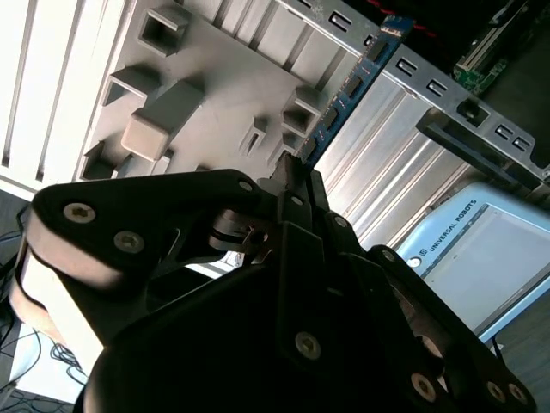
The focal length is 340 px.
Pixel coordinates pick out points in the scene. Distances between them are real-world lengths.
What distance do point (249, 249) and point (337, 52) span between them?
0.938 feet

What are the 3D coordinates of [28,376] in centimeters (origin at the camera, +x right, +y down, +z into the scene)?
(-131.1, 92.3, 180.1)

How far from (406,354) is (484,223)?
396 millimetres

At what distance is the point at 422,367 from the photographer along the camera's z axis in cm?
7.3

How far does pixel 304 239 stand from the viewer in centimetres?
10.0

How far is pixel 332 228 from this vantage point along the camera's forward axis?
0.405 feet

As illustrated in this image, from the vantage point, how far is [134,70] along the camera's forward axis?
0.34m

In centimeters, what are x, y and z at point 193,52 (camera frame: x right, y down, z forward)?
(-7.9, -14.9, 33.5)

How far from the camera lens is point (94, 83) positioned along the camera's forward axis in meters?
0.36

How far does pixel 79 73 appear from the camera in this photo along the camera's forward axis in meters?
0.35

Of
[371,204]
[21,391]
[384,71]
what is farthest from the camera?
[21,391]

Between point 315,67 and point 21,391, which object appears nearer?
point 315,67

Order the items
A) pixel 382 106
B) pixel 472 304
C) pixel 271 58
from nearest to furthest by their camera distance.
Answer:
pixel 271 58 → pixel 382 106 → pixel 472 304

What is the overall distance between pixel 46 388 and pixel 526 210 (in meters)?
2.36

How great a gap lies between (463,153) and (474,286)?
306 millimetres

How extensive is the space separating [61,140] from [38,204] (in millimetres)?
380

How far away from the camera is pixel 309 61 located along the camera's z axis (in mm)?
341

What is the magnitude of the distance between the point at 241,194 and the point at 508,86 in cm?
33.2

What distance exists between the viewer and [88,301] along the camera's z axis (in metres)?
0.07

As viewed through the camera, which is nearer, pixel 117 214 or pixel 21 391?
pixel 117 214

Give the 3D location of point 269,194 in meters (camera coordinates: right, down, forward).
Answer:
(-0.002, -0.003, 0.126)

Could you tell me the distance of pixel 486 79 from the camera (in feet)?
1.09

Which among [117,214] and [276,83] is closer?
[117,214]
